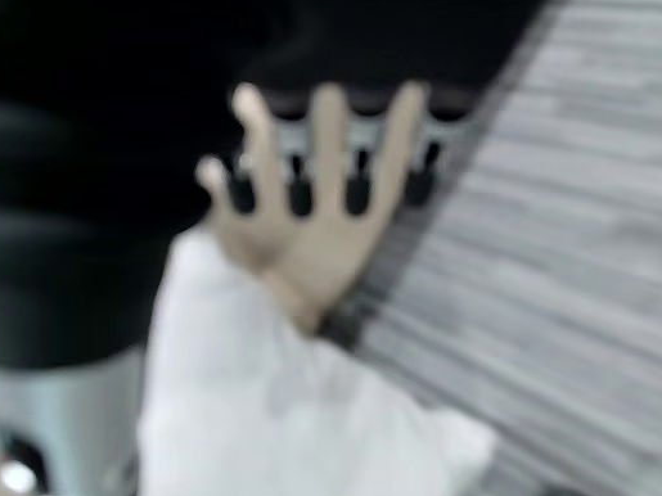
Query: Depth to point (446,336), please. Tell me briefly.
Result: Close to 61.8 centimetres.
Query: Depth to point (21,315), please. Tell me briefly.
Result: Close to 8.3 centimetres.
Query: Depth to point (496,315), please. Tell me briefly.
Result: Close to 59.8 centimetres.
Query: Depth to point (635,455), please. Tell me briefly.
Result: Close to 44.9 centimetres.
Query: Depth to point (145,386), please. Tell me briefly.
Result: Close to 16.3 centimetres.
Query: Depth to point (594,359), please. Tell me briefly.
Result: Close to 51.4 centimetres.
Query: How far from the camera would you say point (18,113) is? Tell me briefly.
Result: I'd estimate 6.4 centimetres.
